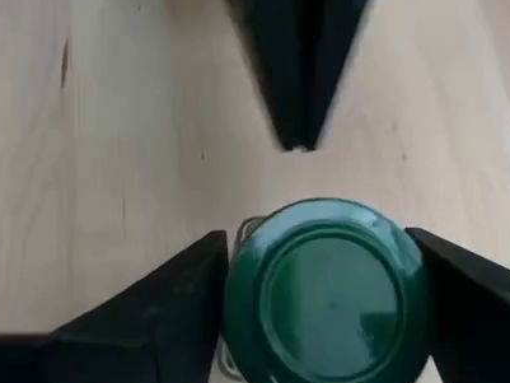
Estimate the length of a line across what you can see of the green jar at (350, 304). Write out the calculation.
Actual span ≈ 4.1 cm
Edges: (226, 303), (429, 306)
Apparent span = √((429 − 226)² + (306 − 303)²) = 203 px
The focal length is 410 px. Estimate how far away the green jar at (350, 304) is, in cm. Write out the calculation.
Depth = focal length × actual span ÷ apparent span = 410 × 4.1 ÷ 203 = 8.3 cm
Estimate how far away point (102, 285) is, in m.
0.17
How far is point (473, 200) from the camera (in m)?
0.21
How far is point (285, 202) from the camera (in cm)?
19.5
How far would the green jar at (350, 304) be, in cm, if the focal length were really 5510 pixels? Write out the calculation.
Depth = focal length × actual span ÷ apparent span = 5510 × 4.1 ÷ 203 = 111.3 cm
